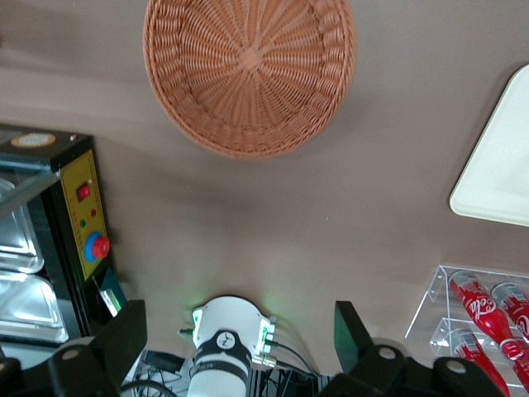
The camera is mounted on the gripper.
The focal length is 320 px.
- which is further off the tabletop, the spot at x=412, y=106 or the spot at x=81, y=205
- Of the spot at x=412, y=106 and the spot at x=81, y=205, the spot at x=81, y=205 is higher.
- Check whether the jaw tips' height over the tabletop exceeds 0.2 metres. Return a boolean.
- True
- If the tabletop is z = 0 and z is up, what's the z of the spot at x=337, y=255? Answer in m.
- Measured up from the tabletop, the spot at x=337, y=255 is at 0.000 metres.
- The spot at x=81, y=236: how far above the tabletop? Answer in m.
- Relative to the tabletop, the height of the spot at x=81, y=236 is 0.094 metres.
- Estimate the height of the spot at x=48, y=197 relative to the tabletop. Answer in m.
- Relative to the tabletop, the height of the spot at x=48, y=197 is 0.135 metres.
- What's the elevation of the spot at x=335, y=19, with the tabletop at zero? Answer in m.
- The spot at x=335, y=19 is 0.040 metres above the tabletop.
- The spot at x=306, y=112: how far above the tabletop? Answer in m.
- Measured up from the tabletop, the spot at x=306, y=112 is at 0.028 metres.
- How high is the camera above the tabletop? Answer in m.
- The camera is 0.535 metres above the tabletop.
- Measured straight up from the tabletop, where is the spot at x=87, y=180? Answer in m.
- Relative to the tabletop, the height of the spot at x=87, y=180 is 0.045 metres.
